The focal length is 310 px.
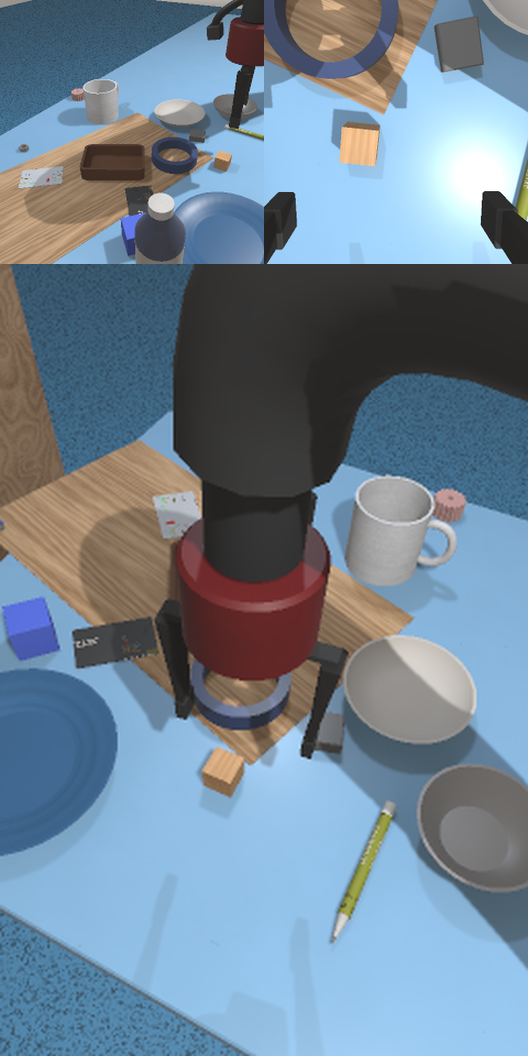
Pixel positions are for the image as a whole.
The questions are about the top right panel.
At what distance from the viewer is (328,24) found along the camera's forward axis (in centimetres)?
24.4

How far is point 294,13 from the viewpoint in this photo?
0.243m

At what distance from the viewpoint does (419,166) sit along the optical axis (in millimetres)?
266

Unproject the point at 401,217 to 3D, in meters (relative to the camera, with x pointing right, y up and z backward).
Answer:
(0.005, -0.076, -0.275)

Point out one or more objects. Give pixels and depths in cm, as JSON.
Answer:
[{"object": "cube", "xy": [359, 143], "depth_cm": 23.4}, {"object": "block", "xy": [459, 44], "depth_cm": 23.3}]

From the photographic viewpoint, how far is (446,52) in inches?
9.21

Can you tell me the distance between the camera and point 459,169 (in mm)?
267

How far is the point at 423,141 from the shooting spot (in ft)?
0.861

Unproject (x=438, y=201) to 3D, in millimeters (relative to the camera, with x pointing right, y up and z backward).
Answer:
(37, -60, -272)

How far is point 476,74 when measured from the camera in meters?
0.253

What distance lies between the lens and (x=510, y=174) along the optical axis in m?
0.268
